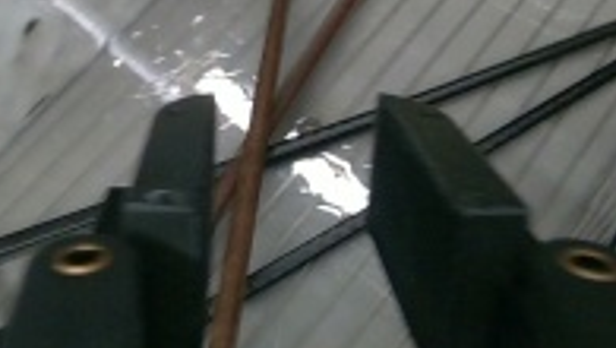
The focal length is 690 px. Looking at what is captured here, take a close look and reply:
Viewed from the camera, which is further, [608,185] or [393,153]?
[608,185]

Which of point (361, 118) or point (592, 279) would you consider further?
point (361, 118)

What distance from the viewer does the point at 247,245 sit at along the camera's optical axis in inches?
7.67

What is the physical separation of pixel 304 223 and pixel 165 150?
12.1cm

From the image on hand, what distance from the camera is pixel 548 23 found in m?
0.23

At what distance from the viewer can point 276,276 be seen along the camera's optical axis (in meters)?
0.20

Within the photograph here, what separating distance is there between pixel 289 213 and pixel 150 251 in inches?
5.16

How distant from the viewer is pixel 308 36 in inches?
8.86

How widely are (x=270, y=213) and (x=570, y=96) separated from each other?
9.6cm

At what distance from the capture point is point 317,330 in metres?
0.19

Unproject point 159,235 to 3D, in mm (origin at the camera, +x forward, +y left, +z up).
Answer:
(73, 16, -7)

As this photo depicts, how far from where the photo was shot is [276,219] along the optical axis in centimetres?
20.3

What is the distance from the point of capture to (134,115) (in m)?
0.21

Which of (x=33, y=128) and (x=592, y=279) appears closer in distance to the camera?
(x=592, y=279)

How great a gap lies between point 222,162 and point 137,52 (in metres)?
0.05

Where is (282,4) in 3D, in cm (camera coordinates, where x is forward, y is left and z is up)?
(22.9, 0.9, 5.7)

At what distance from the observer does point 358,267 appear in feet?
0.65

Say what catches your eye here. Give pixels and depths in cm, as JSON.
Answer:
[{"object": "black chopsticks", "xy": [472, 83], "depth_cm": 21.6}, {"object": "brown chopsticks", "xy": [270, 80], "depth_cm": 21.7}]
